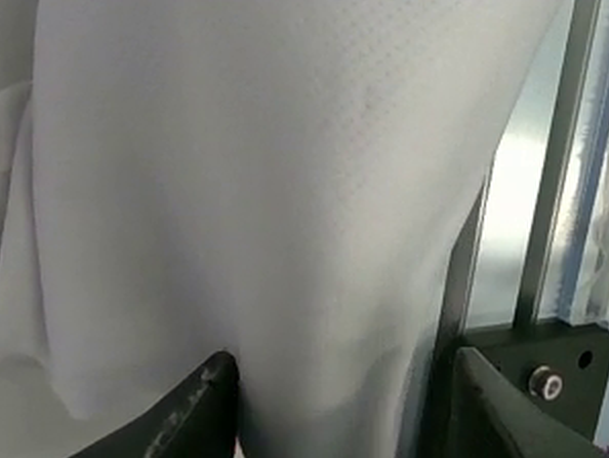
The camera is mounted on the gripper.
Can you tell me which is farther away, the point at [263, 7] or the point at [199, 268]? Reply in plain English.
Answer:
Between the point at [263, 7] and the point at [199, 268], the object deeper in the scene is the point at [199, 268].
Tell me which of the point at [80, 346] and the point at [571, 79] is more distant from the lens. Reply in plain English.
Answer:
Of the point at [80, 346] and the point at [571, 79], the more remote from the camera is the point at [571, 79].
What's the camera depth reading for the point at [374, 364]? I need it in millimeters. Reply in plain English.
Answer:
In this image, the depth of the point at [374, 364] is roughly 137 mm.
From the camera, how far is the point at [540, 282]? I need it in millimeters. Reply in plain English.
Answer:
Looking through the camera, the point at [540, 282] is about 245 mm away.
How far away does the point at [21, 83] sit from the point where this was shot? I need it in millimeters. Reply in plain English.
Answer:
Seen from the camera, the point at [21, 83] lies at a depth of 158 mm.
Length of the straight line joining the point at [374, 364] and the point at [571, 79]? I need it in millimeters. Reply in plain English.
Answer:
The distance of the point at [374, 364] from the point at [571, 79] is about 130 mm.
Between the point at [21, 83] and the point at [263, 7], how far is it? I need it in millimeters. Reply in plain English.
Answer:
The estimated distance from the point at [21, 83] to the point at [263, 7] is 62 mm.
